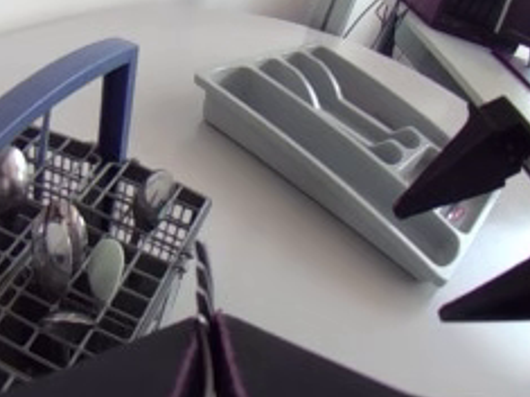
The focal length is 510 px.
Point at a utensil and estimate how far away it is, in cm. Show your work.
Position in the image: (152, 199)
Edges: (138, 227), (165, 173)
Size in pixels = sqrt((165 - 138)^2 + (227 - 173)^2) = 60 px
Real size: about 3.5 cm
Depth = focal length * real size / size in pixels = 510 * 3.5 / 60 = 29.8 cm
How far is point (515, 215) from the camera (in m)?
0.649
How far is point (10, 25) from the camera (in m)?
0.694
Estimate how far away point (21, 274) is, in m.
0.240
